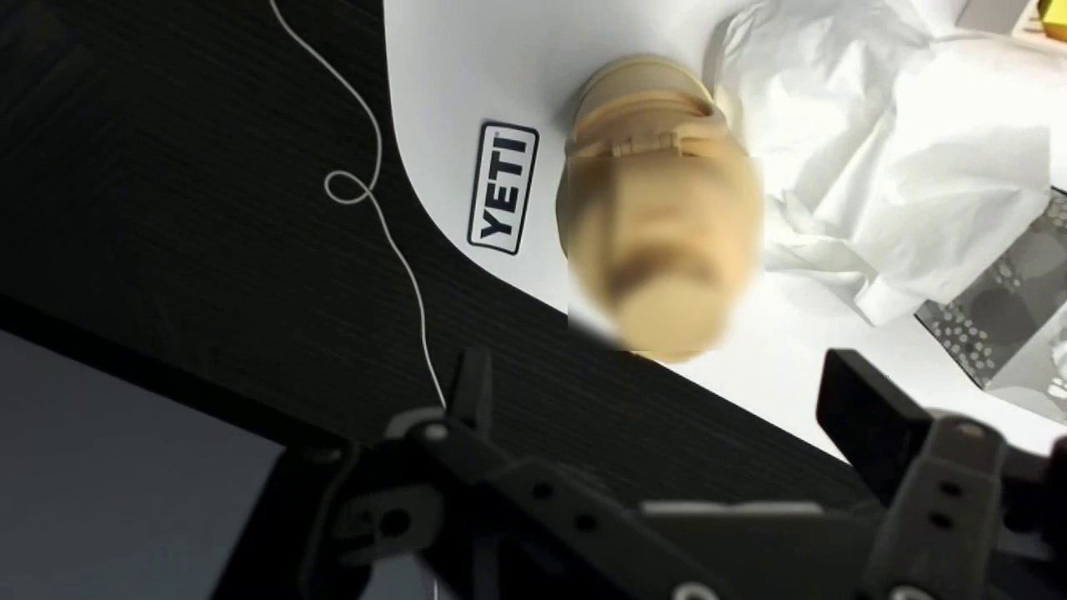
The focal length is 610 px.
(1) Locate a YETI sticker and estimate the distance from the camera (cm).
Solution: (504, 187), 46.6 centimetres
